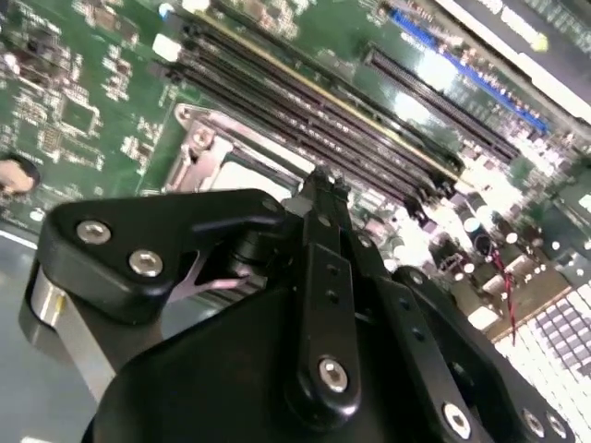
1. In this image, is the surface at 249,332 over 0.2 metres away from the camera? Answer in JSON.
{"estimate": false}
2. Range to the surface at 307,67 (meters)? Answer in JSON.
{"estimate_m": 0.162}
3. Quick one: depth of the surface at 94,215 (meters)? Answer in JSON.
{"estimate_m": 0.076}
4. So how far away from us is the surface at 583,280 in this picture (meters)? Answer in JSON.
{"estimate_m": 0.186}
5. the depth at the surface at 537,227 (meters)? Answer in JSON.
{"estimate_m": 0.209}
6. In this picture, how far from the camera is the surface at 63,300 (meters)? Answer in JSON.
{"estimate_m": 0.072}
7. what depth is the surface at 103,137 at
Give it in meters. Answer in JSON.
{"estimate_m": 0.186}
